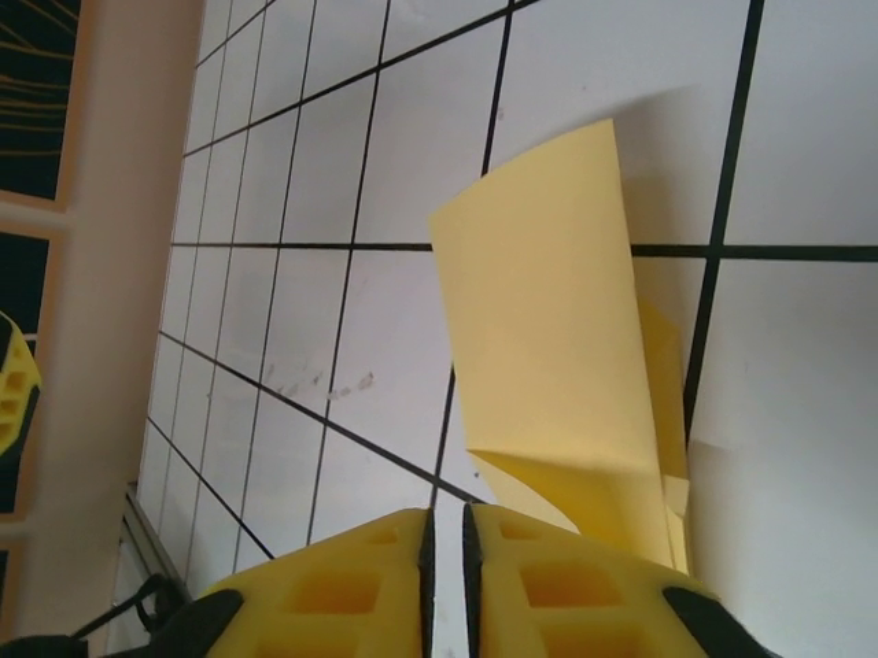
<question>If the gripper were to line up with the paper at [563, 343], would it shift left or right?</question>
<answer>right</answer>
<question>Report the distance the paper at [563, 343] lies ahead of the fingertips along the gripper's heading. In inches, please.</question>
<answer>3.5</answer>
